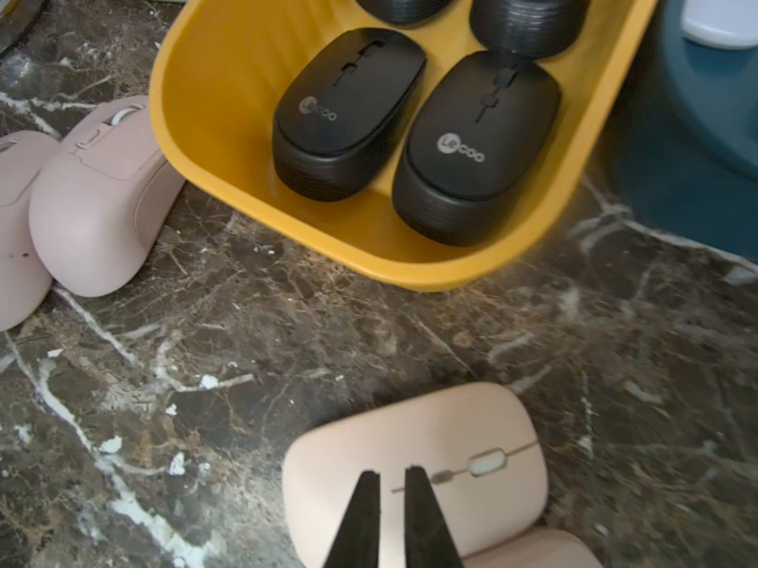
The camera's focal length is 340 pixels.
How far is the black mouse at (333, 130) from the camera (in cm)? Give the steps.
Actual size ≈ 9.2 cm
Edge pixels: (301, 193), (386, 30)
Apparent size = √((386 − 301)² + (193 − 30)²) = 184 px
Depth = focal length × actual size / apparent size = 340 × 9.2 / 184 = 17.0 cm
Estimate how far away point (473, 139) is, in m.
0.143
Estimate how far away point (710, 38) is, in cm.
16.5
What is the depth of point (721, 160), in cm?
10.2
